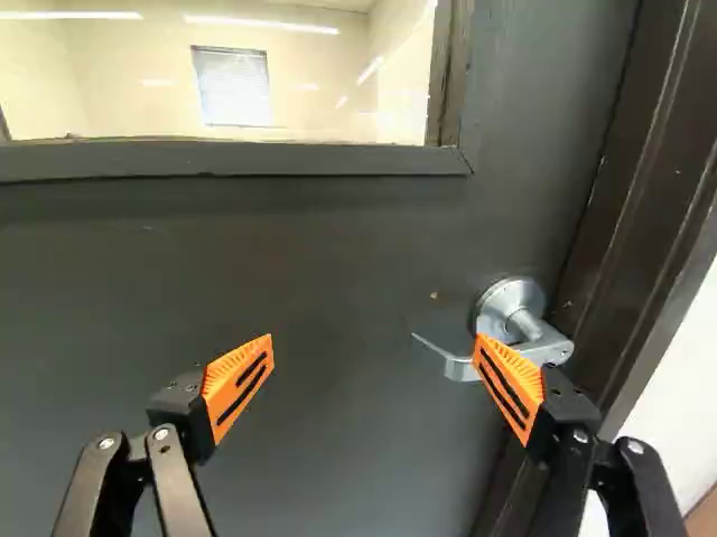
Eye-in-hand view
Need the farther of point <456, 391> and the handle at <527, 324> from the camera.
point <456, 391>

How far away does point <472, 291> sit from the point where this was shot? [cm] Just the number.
27.6

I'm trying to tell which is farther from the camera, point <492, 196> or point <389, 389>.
point <389, 389>

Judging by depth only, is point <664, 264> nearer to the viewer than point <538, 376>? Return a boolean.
false

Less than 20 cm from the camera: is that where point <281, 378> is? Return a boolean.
false

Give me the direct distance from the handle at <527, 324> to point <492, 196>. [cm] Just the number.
12.9

